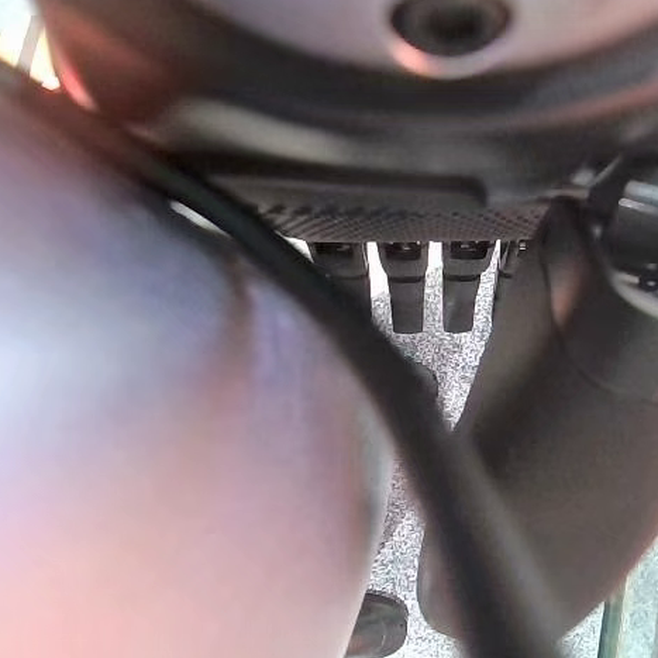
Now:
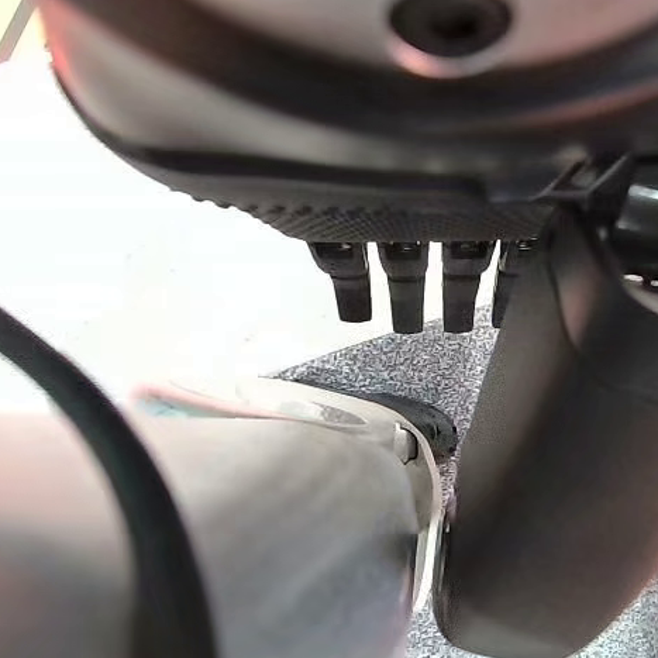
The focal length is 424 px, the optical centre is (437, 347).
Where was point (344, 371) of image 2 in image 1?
hidden
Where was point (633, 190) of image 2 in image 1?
on the gripper
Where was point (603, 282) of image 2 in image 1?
on the gripper
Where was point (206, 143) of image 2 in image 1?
on the gripper
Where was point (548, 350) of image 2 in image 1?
on the gripper
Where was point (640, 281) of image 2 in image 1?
on the gripper
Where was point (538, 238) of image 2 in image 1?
on the gripper
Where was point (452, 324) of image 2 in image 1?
on the gripper
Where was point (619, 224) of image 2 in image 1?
on the gripper
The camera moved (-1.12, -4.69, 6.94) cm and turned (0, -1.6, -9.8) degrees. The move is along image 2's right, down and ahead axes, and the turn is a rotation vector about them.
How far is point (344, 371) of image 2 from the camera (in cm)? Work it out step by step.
Same point in image 1: hidden, so can't triangulate
Estimated depth ≈ 49.5 cm
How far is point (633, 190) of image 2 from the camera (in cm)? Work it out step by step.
Same point in image 1: it moves with the camera, so can't triangulate
Estimated depth ≈ 5.7 cm
